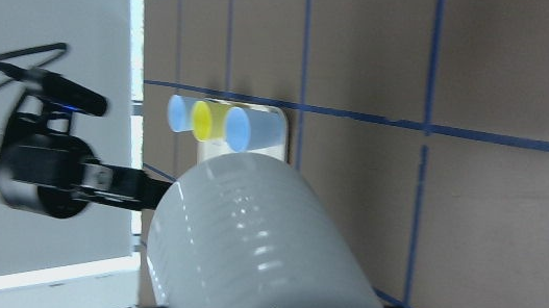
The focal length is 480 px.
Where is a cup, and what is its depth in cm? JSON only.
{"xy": [252, 129], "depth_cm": 78.4}
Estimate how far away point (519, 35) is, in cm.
49.6
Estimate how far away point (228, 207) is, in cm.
15.0
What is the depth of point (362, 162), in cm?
68.7
